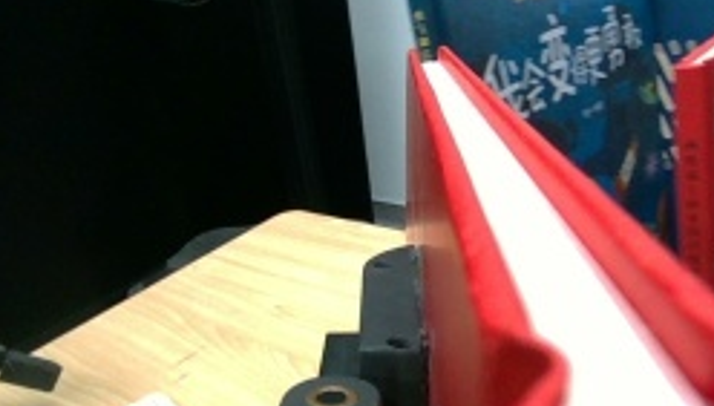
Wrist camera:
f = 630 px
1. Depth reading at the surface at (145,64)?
1.64 meters
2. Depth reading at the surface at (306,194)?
1.83 meters
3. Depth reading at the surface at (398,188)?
2.04 meters
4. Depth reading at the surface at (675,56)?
0.39 meters
